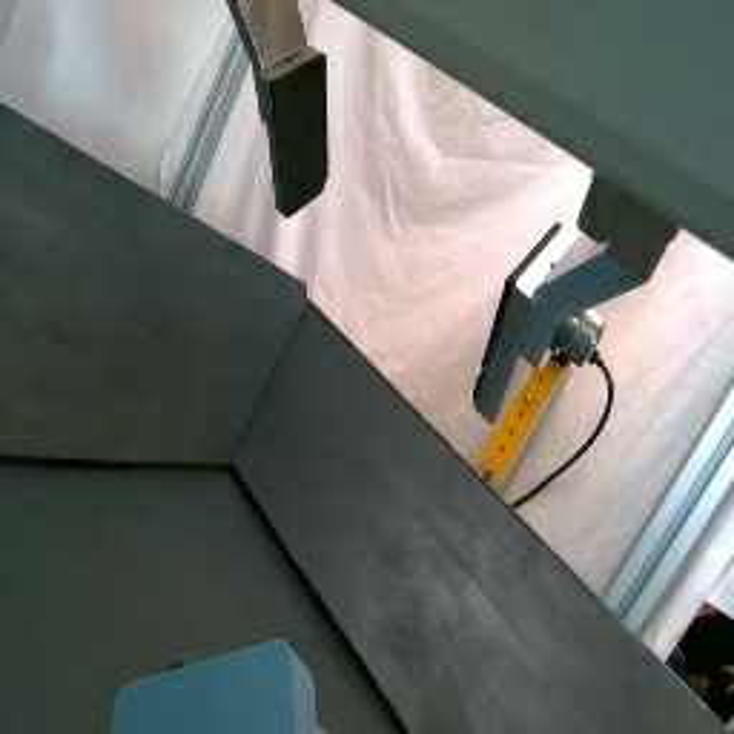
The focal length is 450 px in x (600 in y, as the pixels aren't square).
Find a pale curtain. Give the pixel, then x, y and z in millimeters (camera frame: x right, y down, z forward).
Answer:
[434,230], at (120, -165, 709)

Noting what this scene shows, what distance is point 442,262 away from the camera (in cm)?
68.8

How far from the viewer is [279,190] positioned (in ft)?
0.491

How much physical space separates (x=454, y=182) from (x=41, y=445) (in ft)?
1.959

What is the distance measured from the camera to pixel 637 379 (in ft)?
1.704

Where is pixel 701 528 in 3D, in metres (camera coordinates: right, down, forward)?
(0.339, 0.118, 0.439)

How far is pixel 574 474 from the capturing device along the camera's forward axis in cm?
54.0

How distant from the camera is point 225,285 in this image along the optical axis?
0.524 m

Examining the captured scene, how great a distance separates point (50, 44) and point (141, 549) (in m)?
0.777

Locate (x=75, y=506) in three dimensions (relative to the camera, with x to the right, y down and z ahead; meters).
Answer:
(-0.217, 0.078, 0.342)

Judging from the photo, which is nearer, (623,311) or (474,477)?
(474,477)

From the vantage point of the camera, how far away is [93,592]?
0.983 ft

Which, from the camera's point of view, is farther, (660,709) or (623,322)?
(623,322)

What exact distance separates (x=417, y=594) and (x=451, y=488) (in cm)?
10.1

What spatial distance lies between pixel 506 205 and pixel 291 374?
0.364m

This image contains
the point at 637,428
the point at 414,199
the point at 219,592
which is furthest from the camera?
the point at 414,199

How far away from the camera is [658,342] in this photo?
1.686 feet

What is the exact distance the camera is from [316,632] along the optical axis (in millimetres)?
408
